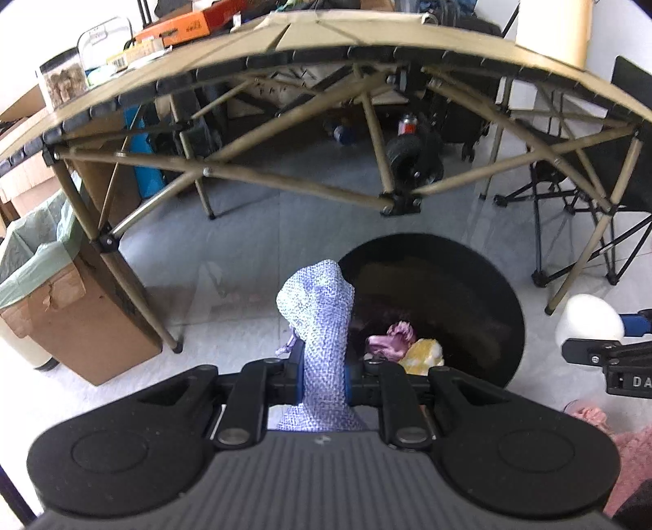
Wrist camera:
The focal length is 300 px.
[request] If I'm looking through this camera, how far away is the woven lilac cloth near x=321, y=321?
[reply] about 131 mm
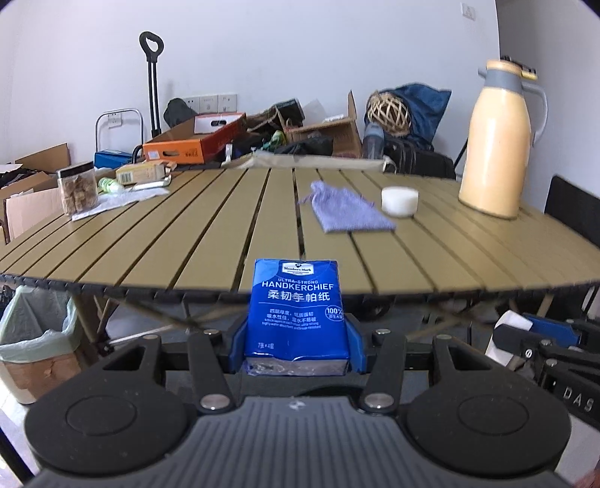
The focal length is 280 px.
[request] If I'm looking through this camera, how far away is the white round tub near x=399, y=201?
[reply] about 405 mm
